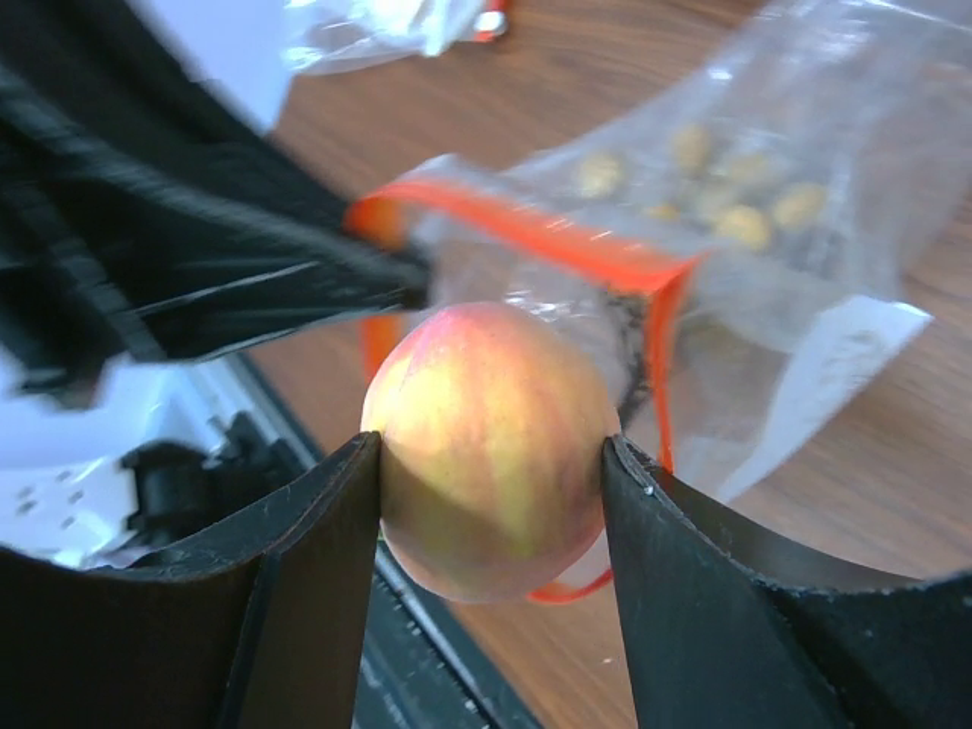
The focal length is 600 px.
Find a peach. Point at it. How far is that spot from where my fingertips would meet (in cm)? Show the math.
Where the fingertips would meet: at (492, 446), depth ≈ 14.9 cm
Peach: at (486, 509), depth ≈ 12.9 cm
Forward = object depth − fingertip depth = 12.9 − 14.9 = -2.0 cm
Right of the fingertips ≈ -0.1 cm
Down from the fingertips ≈ 1.1 cm
Total distance = √(forward² + right² + down²) = √((-2.0)² + (-0.1)² + 1.1²) = 2.3 cm
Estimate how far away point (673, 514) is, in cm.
9.2
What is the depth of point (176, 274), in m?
0.152
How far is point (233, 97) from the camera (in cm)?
61.8
